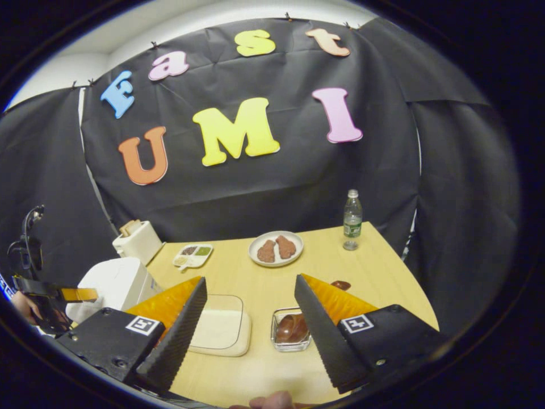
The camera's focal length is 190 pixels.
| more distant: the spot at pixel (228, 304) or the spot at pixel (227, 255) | the spot at pixel (227, 255) |
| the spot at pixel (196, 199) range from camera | 32 in |
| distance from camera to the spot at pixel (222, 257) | 26 in |
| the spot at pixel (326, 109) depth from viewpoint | 27 in |
